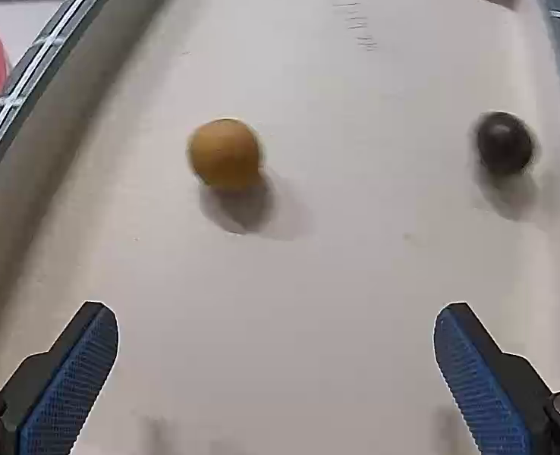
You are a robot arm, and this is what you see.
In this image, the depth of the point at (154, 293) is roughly sixteen centimetres.
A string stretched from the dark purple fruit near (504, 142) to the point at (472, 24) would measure ten centimetres.
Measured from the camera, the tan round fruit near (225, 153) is fifteen centimetres away.
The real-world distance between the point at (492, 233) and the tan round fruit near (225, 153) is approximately ten centimetres.
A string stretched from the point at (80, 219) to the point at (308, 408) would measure eleven centimetres.
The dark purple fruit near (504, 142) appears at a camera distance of sixteen centimetres.
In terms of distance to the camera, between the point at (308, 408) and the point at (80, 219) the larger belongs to the point at (80, 219).
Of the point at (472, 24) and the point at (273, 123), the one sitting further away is the point at (472, 24).
